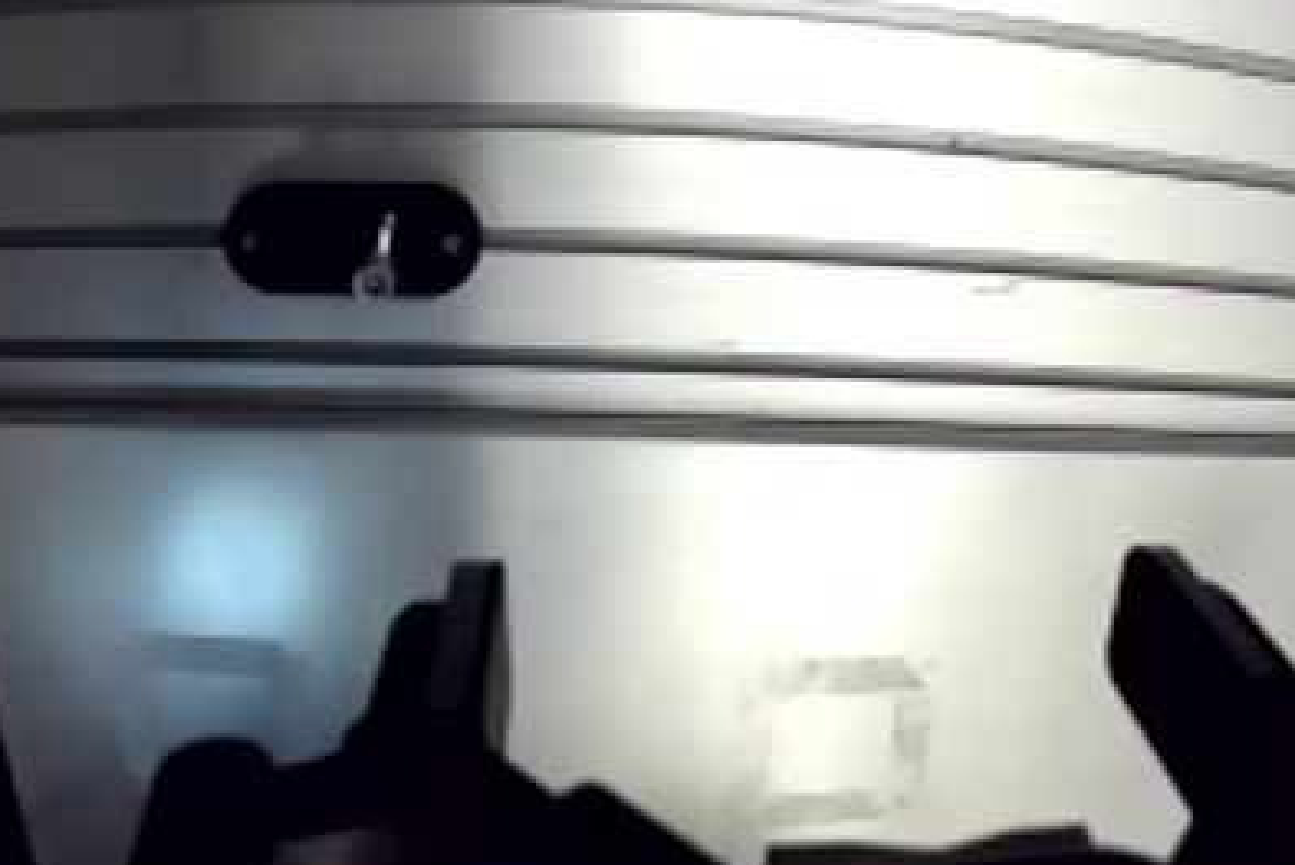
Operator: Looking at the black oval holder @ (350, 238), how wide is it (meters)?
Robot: 0.045 m
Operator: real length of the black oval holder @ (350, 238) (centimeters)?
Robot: 10.9 cm
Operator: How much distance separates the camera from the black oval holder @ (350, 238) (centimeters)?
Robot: 49.0 cm
